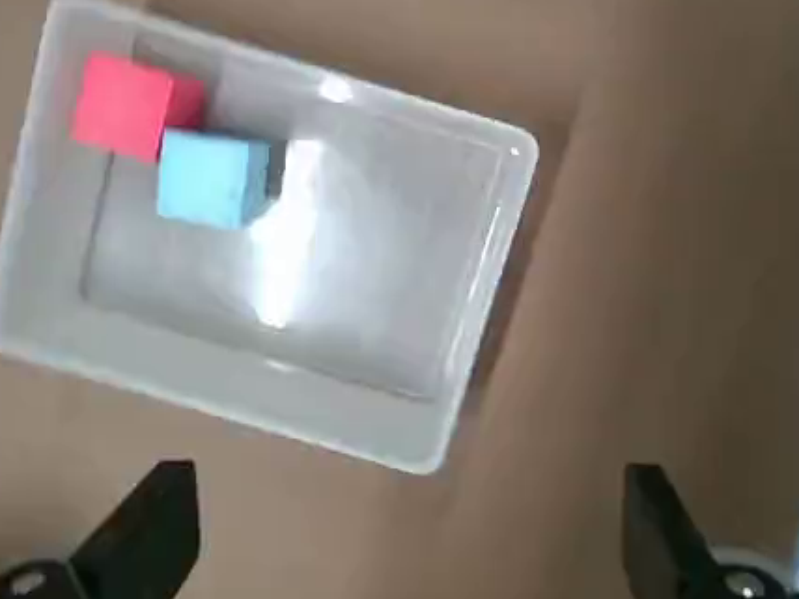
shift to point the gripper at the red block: 0.221m left, 0.103m up
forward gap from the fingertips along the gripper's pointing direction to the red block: 0.351m
